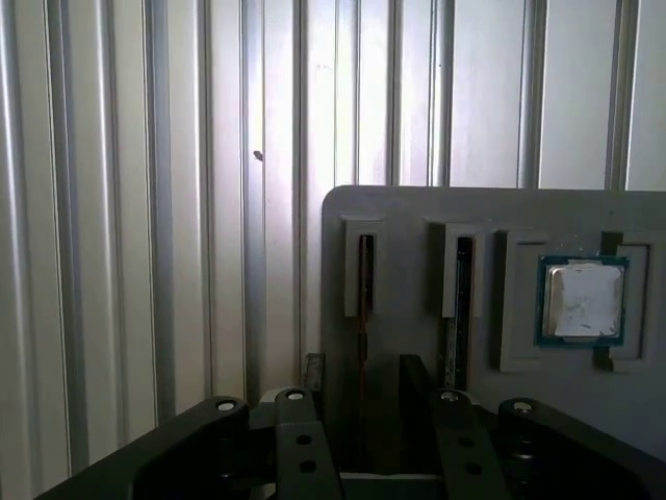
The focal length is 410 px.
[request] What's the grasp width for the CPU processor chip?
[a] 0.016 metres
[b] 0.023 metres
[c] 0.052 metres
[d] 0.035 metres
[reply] [d]
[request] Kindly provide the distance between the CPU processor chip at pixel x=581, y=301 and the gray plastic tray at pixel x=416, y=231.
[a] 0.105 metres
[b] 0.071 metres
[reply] [b]
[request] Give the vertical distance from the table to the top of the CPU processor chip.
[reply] 0.019 metres.
